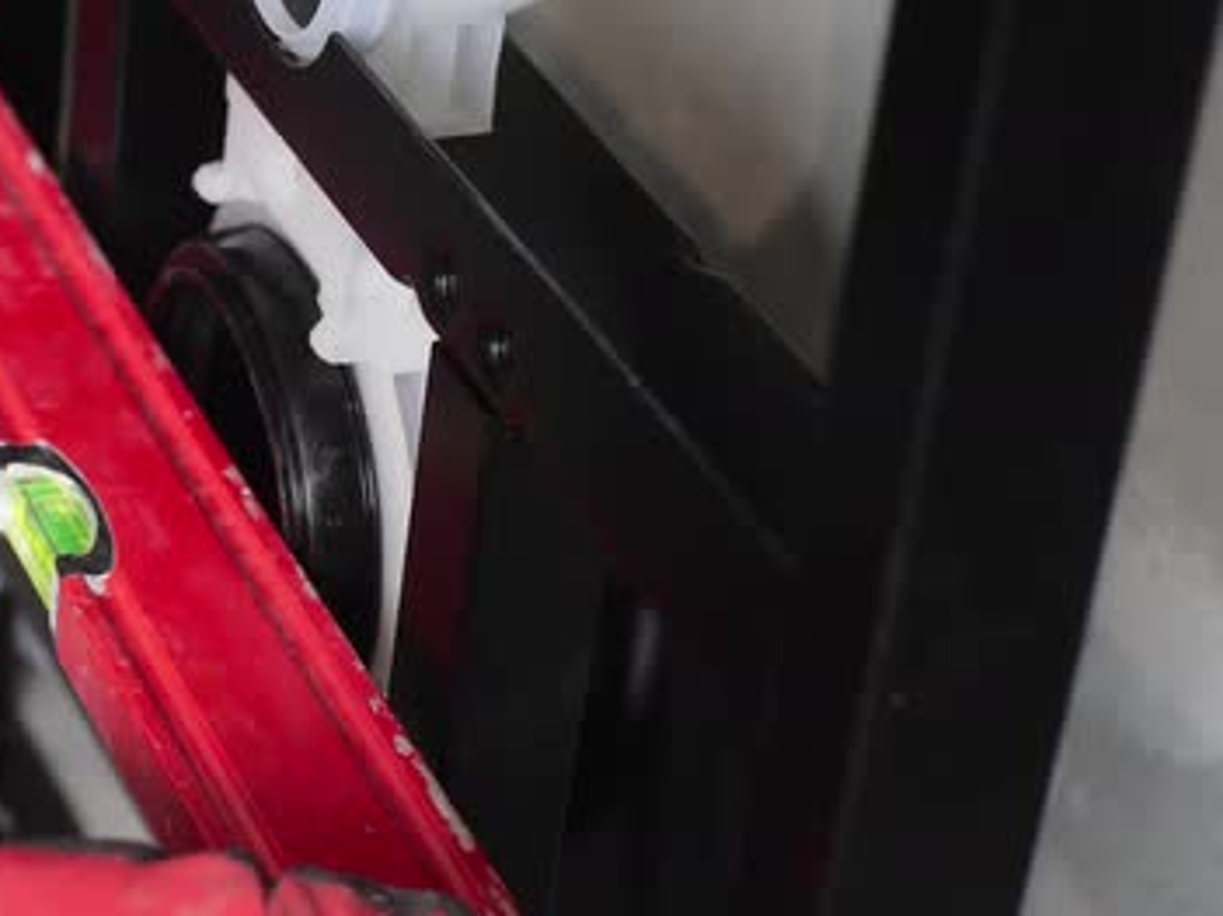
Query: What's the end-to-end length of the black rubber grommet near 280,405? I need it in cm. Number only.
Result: 11.3
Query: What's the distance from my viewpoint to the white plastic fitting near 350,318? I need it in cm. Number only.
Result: 108.7
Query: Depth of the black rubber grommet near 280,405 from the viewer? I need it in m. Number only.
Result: 1.117
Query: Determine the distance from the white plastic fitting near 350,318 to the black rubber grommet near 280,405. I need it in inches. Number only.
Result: 1.6
